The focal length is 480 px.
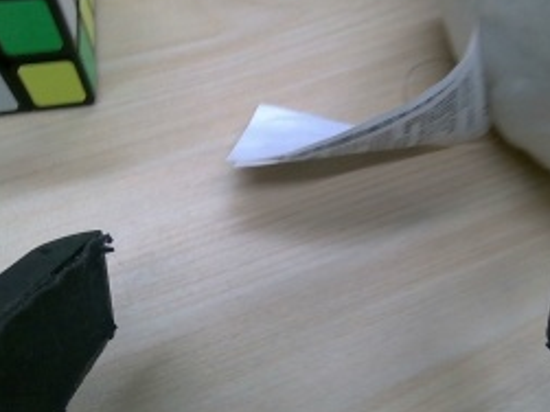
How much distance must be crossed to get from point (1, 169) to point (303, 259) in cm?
8.7

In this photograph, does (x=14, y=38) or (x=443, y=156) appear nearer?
(x=14, y=38)

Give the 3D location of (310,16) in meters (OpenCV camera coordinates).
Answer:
(0.013, -0.068, 0.173)

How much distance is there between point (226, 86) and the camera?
0.503 feet

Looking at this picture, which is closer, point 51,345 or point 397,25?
point 51,345

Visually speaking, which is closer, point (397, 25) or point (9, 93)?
point (9, 93)

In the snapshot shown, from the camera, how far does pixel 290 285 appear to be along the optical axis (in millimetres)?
119

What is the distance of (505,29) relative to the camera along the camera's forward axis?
11.5 centimetres

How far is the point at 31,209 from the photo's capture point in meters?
0.127

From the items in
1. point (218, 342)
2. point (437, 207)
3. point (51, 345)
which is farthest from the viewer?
point (437, 207)

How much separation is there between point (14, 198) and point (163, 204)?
0.130 feet

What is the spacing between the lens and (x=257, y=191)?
0.436ft

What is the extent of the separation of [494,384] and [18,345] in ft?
0.326

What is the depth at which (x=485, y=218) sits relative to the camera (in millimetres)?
132

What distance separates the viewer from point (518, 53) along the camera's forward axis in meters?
0.115

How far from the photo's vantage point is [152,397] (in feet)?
0.340

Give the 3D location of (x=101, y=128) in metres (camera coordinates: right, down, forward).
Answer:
(-0.051, -0.023, 0.142)

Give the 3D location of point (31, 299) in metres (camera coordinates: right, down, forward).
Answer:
(-0.034, 0.013, 0.066)

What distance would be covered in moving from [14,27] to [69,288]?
78mm

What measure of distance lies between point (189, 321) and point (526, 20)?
105mm

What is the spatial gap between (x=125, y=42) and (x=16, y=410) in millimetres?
129

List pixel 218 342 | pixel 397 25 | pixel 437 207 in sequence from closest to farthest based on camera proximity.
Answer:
1. pixel 218 342
2. pixel 437 207
3. pixel 397 25

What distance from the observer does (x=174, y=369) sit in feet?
0.351
